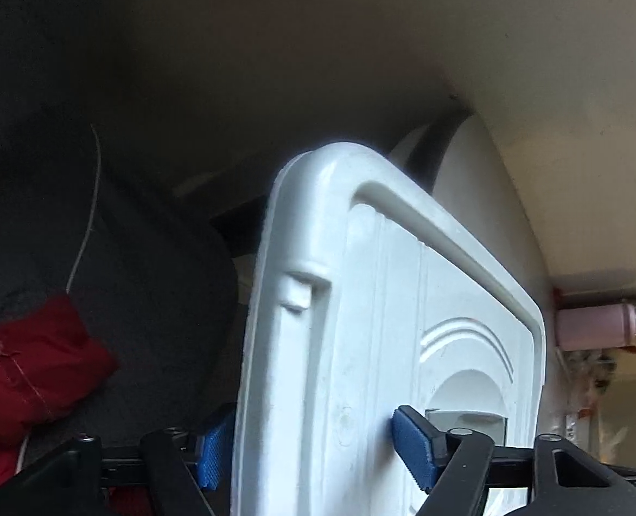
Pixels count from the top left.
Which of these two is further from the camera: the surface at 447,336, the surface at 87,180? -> the surface at 87,180
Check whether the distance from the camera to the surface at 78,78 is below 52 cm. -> yes
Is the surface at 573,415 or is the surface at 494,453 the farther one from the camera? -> the surface at 573,415
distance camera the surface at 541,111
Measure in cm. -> 38.4 cm
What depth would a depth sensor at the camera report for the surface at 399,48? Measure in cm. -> 35.3 cm
